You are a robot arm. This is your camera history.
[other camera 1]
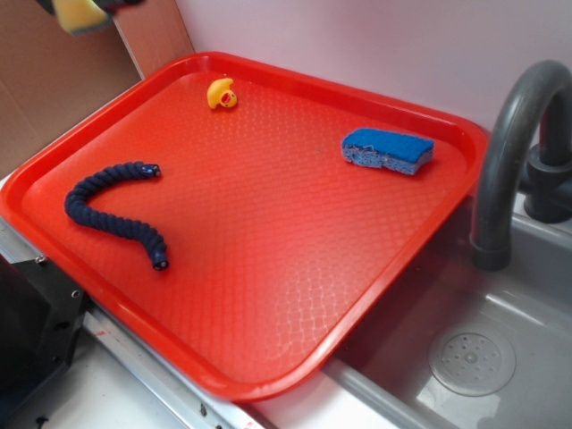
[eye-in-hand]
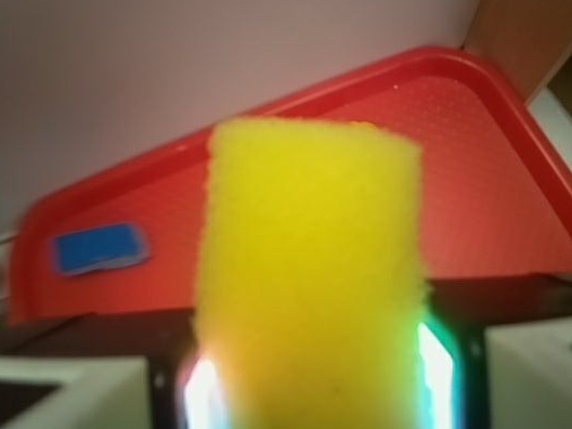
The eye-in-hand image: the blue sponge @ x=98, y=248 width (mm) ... 32
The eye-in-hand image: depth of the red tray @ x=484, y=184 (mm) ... 249
